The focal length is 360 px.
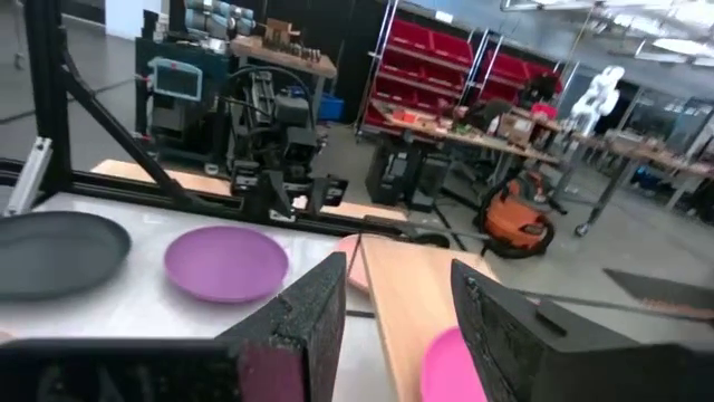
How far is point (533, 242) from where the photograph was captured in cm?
281.4

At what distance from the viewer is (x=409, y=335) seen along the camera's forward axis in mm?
362

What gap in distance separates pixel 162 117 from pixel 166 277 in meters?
2.340

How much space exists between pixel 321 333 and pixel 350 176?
3.217 m

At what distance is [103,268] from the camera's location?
515 mm

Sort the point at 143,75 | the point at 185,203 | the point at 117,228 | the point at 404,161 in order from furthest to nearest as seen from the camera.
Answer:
the point at 404,161
the point at 143,75
the point at 185,203
the point at 117,228

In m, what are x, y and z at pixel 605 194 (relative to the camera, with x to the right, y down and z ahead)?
(2.464, -0.080, 3.580)

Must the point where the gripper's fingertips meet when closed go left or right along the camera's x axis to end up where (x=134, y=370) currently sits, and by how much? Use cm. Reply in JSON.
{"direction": "left", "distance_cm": 3.4}

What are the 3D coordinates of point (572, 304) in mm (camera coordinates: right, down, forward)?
(1457, 687, 2438)

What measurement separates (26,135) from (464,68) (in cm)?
381.6

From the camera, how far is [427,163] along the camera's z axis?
3.119 metres

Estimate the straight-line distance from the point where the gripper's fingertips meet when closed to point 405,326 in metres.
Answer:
0.287

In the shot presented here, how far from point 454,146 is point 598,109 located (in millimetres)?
1243

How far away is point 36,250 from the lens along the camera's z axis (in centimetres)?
51.3

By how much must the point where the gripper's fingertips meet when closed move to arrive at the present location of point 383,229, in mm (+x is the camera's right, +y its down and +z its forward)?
(47, 42, 720)

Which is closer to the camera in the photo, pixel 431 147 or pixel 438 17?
pixel 431 147

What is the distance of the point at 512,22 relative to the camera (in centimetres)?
428.2

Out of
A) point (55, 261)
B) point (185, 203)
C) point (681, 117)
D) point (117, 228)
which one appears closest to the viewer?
point (55, 261)

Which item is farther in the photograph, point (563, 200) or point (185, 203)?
point (563, 200)

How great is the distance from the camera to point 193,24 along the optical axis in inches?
92.09

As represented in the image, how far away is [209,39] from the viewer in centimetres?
236.5

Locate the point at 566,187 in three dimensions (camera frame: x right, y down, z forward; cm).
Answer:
(193.6, -14.7, 334.9)

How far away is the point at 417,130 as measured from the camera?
2.956 metres

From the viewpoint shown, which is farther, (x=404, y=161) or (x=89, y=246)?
(x=404, y=161)

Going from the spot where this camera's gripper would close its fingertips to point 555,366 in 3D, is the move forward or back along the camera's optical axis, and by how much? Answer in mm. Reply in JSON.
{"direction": "back", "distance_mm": 52}

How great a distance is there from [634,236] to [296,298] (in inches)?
195.59

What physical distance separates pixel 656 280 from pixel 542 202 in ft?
4.420
